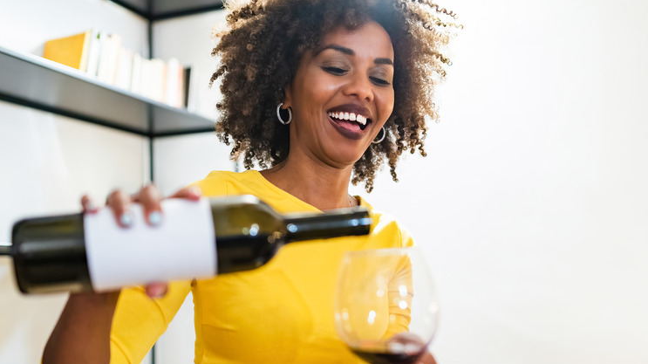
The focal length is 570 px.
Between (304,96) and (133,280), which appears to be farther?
(304,96)

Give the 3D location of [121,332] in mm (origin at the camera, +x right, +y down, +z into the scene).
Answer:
(-330, 245, 936)

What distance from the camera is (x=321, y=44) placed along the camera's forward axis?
1.35 m

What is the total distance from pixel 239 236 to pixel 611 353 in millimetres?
2232

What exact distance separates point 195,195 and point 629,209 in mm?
2284

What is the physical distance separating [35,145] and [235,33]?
129 cm

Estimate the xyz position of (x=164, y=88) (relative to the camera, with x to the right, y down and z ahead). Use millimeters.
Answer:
(-766, -448, 2757)

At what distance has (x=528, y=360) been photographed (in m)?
2.47

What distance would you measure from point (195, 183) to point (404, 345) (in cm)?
66

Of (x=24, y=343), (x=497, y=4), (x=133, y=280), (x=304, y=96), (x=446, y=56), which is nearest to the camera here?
(x=133, y=280)

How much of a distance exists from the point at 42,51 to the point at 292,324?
6.21ft

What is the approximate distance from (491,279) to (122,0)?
2.27 m

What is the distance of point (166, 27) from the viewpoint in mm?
3207

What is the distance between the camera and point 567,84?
8.35ft

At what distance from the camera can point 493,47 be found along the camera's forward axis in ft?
8.76

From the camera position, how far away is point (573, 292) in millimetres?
2446

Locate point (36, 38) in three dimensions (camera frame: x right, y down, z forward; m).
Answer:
(-1.18, -0.59, 2.36)

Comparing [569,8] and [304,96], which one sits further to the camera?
[569,8]

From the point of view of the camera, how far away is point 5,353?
2.17m

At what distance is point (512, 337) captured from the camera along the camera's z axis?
2504 millimetres

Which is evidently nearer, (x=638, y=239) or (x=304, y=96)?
(x=304, y=96)

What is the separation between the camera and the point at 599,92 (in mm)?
2498

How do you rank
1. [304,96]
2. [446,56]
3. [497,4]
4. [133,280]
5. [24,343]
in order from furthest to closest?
[497,4]
[24,343]
[446,56]
[304,96]
[133,280]
